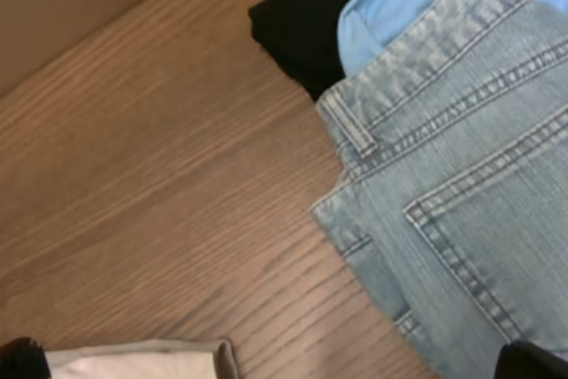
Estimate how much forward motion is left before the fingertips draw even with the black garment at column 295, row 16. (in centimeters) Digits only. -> 29.1
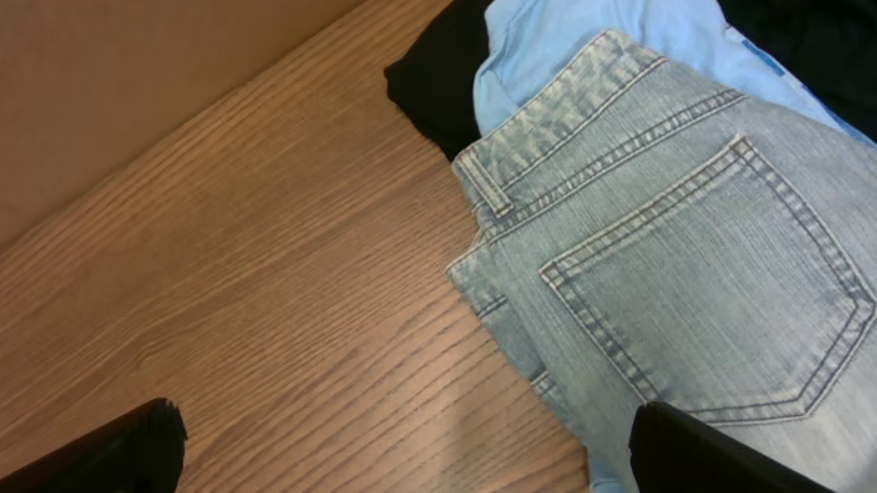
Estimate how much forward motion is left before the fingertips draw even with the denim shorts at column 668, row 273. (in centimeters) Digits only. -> 15.7
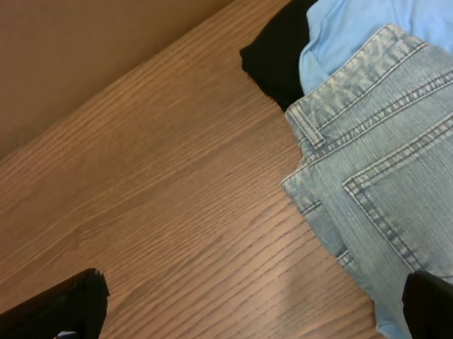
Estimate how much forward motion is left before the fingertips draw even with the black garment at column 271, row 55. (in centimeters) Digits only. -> 29.0
